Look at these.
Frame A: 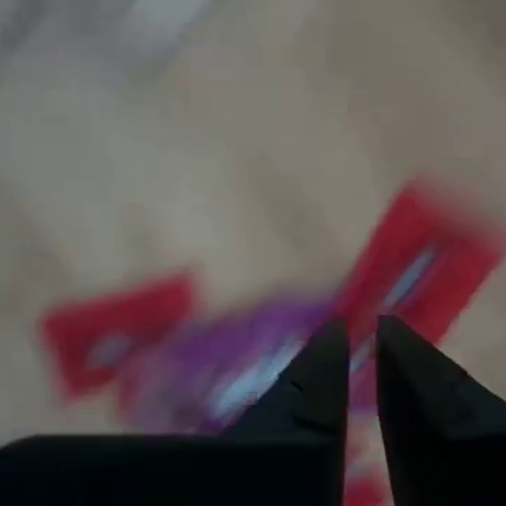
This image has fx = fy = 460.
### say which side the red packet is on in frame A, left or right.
left

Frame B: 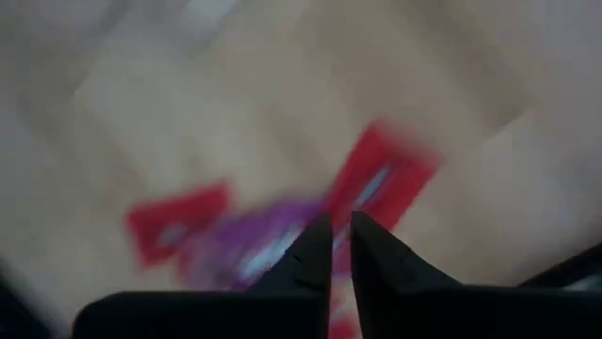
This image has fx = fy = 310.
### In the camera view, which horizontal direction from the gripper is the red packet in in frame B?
left

